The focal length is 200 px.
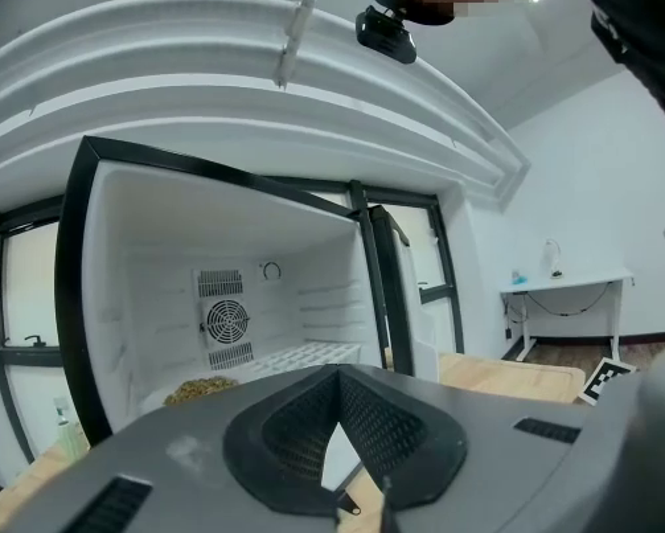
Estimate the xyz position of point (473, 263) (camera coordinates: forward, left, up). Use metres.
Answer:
(1.501, -1.208, 0.025)

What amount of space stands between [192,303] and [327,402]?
0.322 m

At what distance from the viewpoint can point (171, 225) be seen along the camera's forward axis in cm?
21.0

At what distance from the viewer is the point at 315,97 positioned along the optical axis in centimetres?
81.7

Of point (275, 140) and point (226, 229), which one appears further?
point (275, 140)

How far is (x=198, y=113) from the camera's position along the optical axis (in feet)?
2.287

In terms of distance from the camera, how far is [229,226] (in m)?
0.265

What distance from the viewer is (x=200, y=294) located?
0.320 m

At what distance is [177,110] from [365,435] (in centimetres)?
122.9

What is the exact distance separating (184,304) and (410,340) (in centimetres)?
41.3

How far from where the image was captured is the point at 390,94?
81.1 centimetres

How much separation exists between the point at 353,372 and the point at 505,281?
241.4 centimetres

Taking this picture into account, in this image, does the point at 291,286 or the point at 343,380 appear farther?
the point at 291,286

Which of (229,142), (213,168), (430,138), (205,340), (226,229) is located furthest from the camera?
(430,138)

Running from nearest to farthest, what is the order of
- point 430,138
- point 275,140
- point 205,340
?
point 205,340
point 275,140
point 430,138

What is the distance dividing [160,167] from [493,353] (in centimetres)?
227.3

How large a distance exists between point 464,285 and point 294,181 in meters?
1.626

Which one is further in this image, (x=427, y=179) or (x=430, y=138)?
(x=427, y=179)

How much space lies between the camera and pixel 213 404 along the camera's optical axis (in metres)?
0.065

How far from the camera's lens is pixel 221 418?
5.6 cm

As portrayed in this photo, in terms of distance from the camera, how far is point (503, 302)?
63.69 inches

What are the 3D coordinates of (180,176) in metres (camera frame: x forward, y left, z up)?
(0.145, 0.136, 0.081)

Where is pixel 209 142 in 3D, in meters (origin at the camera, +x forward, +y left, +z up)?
(0.727, 0.549, 0.558)
